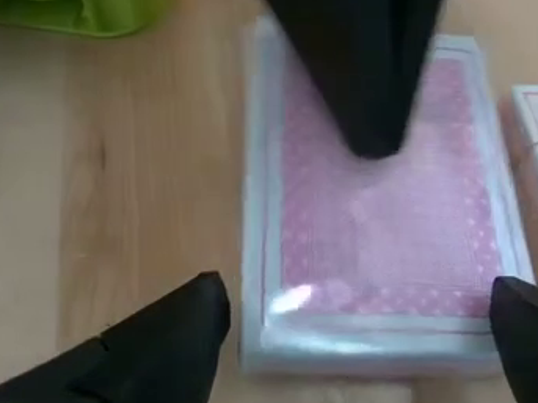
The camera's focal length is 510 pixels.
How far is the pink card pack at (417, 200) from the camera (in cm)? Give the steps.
True size ≈ 6.2 cm
Edges: (245, 195), (514, 203)
Size in pixels = √((514 - 245)² + (203 - 195)²) = 269 px
Distance = focal length · true size / size in pixels = 510 · 6.2 / 269 = 11.8 cm
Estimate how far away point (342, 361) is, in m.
0.100
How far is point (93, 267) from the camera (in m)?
0.120
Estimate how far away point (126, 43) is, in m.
0.153
